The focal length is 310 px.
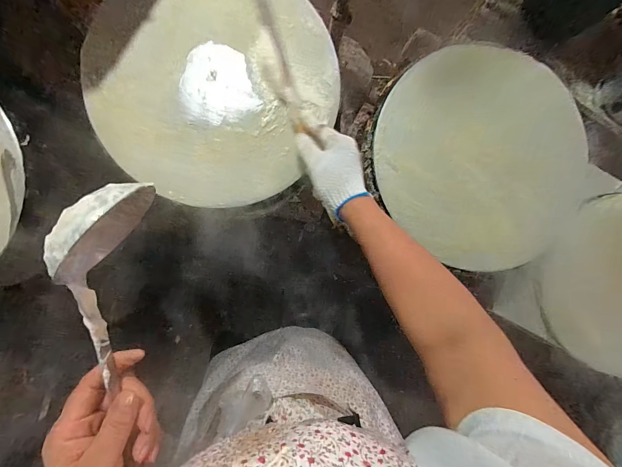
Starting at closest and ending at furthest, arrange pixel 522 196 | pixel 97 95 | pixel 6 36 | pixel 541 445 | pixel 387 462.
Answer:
pixel 541 445 < pixel 387 462 < pixel 97 95 < pixel 522 196 < pixel 6 36

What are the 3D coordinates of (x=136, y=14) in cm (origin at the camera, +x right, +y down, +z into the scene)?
(-25.9, -32.4, 46.7)

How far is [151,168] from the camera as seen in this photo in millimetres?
475

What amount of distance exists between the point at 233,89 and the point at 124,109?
0.541 ft

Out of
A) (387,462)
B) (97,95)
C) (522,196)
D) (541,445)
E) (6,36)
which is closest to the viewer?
(541,445)

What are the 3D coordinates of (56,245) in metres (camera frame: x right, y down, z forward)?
(-0.161, 0.008, 0.191)

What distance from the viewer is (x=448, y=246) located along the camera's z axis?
514 millimetres

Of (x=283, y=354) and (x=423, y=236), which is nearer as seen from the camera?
(x=423, y=236)

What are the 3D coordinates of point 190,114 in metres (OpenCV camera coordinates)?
(-0.183, -0.179, 0.470)

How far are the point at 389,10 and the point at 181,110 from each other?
136.2cm

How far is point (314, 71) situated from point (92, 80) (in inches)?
13.13

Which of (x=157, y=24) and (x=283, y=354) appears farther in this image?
(x=283, y=354)

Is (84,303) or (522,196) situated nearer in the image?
(84,303)

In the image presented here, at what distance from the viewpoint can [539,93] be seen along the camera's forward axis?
1.828 ft

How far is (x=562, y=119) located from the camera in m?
0.555

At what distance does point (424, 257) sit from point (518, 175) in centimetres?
30.2

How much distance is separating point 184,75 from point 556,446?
0.584 m

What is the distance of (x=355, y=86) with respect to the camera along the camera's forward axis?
4.023 ft

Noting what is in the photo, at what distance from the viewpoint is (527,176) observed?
539 millimetres

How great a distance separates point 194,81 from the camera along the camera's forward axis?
474mm

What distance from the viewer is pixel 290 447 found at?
0.760ft

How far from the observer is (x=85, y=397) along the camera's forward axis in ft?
0.824

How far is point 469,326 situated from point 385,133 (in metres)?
0.331
